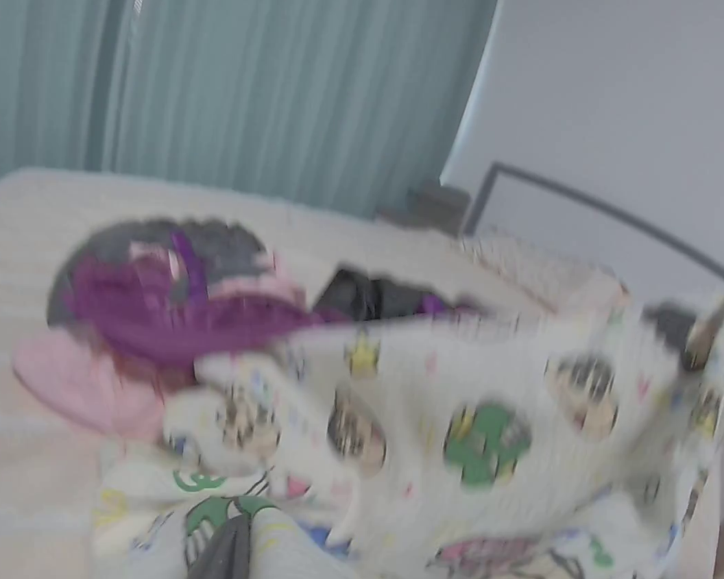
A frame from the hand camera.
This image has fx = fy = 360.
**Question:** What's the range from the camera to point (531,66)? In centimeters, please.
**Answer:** 167.7

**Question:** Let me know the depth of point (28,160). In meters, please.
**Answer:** 0.860

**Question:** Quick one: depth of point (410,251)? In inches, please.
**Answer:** 44.3

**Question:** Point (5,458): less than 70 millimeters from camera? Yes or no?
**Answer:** no

